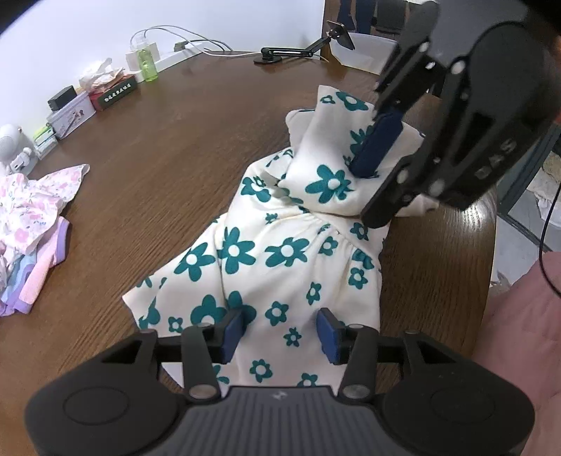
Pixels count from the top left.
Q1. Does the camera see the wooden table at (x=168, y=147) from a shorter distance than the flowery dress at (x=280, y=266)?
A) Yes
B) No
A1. B

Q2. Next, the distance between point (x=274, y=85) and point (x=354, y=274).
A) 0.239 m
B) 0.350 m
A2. B

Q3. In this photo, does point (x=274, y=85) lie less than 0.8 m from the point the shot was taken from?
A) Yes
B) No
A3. A

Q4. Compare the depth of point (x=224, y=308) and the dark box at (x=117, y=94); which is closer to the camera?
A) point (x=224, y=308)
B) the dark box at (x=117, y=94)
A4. A

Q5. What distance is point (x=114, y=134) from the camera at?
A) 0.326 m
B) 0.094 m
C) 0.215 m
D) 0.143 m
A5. A

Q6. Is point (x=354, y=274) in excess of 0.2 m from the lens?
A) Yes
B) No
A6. B

